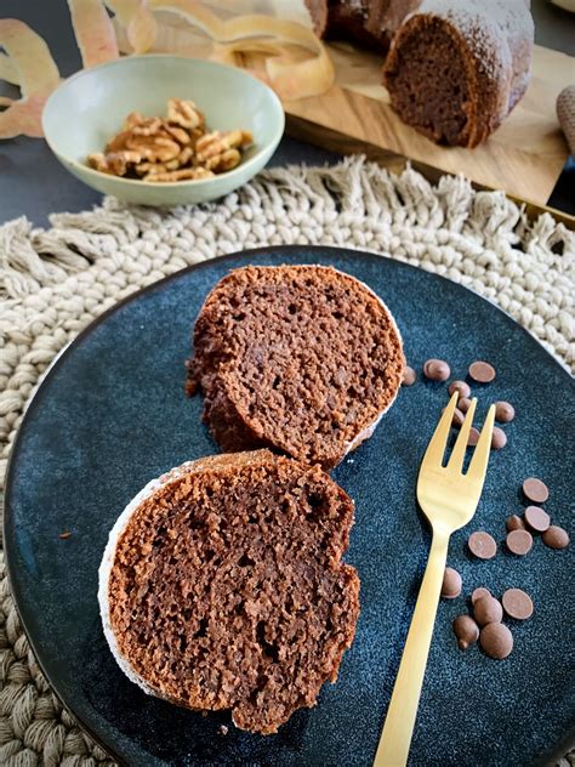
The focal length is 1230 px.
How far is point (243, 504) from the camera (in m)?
0.403
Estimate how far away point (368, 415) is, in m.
0.437
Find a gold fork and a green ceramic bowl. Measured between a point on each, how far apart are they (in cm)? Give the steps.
Gold fork: at (443, 520), depth: about 42.7 cm
Green ceramic bowl: at (149, 95), depth: about 59.2 cm
Offset across the image: about 22.1 cm
Depth offset = 59.2 - 42.7 = 16.5 cm
Total distance = sqrt(offset across the image^2 + depth offset^2) = sqrt(22.1^2 + 16.5^2) = 27.6 cm
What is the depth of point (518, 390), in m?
0.469
